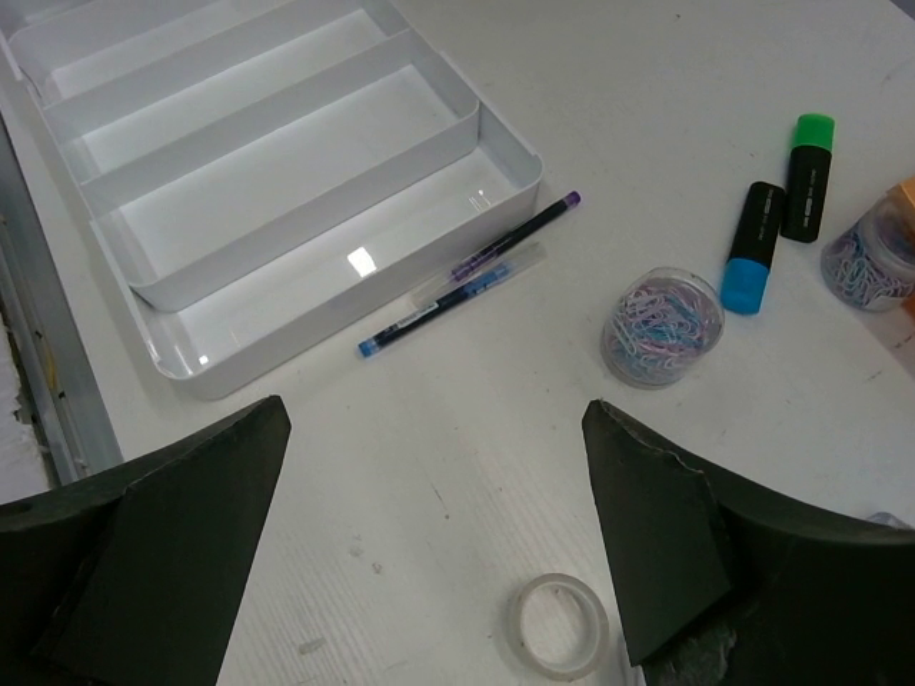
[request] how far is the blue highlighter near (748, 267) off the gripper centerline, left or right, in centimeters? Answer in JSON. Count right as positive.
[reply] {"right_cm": 19.5}
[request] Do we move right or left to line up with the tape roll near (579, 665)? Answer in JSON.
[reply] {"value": "right"}
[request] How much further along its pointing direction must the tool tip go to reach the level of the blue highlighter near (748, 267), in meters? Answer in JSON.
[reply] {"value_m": 0.192}
